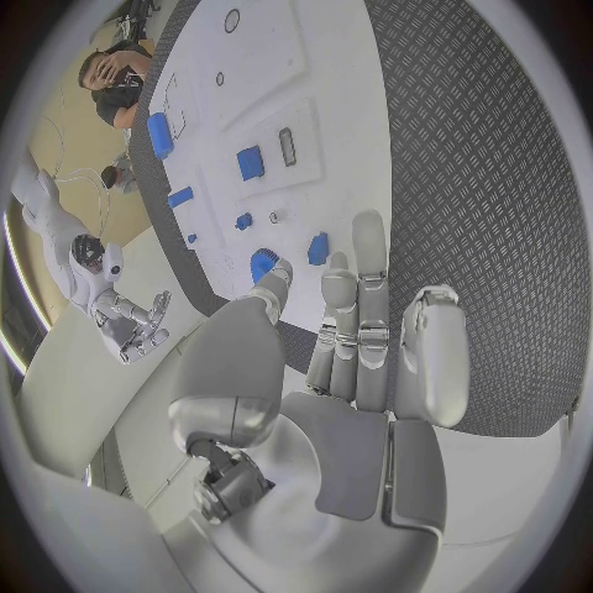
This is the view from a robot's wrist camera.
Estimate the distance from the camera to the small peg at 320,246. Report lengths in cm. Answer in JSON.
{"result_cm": 13.6}
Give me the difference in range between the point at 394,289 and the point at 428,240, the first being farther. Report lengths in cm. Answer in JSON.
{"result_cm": 3.4}
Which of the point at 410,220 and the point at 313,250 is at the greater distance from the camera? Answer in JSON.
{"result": "point at 313,250"}
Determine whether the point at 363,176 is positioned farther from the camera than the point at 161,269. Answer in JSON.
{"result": false}
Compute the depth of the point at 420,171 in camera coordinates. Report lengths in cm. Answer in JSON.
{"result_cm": 8.1}
